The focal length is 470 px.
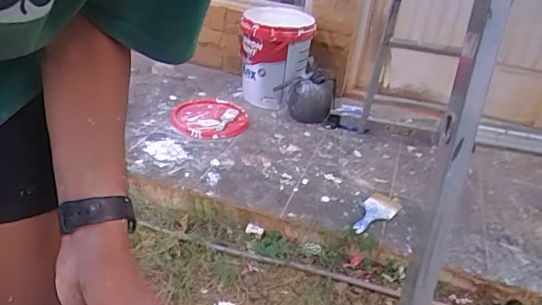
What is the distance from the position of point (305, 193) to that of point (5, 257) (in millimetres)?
1084

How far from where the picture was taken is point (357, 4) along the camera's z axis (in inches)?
73.43

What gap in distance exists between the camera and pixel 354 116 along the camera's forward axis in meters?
1.889

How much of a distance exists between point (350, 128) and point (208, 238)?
76.8 cm

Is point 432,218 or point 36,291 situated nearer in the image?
point 36,291

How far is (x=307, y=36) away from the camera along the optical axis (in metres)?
1.836

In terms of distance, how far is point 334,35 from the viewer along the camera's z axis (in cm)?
196.8

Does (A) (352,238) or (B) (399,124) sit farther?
(B) (399,124)

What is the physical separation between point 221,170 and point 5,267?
42.10 inches

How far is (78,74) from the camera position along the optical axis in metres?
0.420

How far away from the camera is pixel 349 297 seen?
4.052 feet

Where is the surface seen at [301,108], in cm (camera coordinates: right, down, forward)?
(11.7, -16.6, 179.5)

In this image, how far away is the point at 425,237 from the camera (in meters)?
1.305

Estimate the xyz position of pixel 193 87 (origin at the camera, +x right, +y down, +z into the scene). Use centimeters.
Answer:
(-34.6, -29.1, 209.7)

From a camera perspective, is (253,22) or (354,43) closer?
(253,22)

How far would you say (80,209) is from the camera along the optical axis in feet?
1.266

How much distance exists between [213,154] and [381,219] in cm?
61.9

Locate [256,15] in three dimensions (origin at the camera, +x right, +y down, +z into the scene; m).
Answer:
(-0.057, -0.532, 1.835)

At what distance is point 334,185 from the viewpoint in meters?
1.543

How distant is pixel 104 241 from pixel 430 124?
1.615 metres

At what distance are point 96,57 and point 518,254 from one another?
1.254 meters

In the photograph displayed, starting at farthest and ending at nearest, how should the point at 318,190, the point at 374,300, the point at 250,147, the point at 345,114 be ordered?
the point at 345,114, the point at 250,147, the point at 318,190, the point at 374,300

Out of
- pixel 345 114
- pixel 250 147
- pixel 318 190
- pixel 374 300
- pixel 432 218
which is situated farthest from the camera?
pixel 345 114
